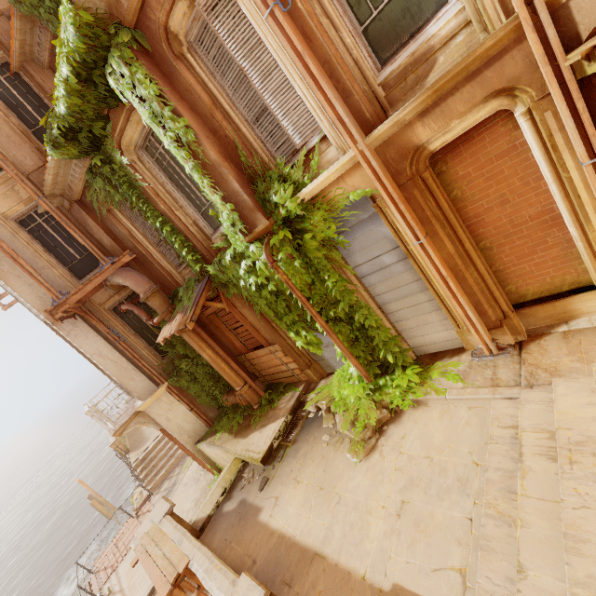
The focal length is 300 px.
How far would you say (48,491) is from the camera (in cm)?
6150

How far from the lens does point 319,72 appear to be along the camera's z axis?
13.8ft

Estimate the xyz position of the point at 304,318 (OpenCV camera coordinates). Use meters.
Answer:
(0.15, 0.50, 7.46)

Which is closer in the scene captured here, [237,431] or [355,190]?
[355,190]

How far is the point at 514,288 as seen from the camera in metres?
5.48

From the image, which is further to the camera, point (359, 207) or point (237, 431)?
point (237, 431)

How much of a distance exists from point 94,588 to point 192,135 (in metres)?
17.3

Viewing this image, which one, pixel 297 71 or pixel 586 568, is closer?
pixel 586 568

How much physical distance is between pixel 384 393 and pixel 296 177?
4.97 metres

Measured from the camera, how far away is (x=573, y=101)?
3.42 meters

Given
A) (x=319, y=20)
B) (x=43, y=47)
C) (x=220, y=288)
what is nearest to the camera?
(x=319, y=20)

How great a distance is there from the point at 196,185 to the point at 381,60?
4742 mm

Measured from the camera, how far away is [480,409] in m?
5.20

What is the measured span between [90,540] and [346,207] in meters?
44.8

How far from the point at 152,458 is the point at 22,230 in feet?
43.6

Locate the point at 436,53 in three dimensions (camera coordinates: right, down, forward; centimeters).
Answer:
(182, -322, 393)

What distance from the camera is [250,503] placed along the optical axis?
23.2 feet

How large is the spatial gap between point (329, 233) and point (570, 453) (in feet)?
15.3

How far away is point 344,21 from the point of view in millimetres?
4141

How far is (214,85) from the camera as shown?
5.41 meters

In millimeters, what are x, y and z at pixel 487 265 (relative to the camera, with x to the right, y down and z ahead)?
(3373, -572, 5305)

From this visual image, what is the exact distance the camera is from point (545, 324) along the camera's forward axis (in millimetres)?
5500

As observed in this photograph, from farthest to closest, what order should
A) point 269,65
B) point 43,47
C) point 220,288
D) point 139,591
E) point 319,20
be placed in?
point 139,591 > point 43,47 > point 220,288 > point 269,65 > point 319,20
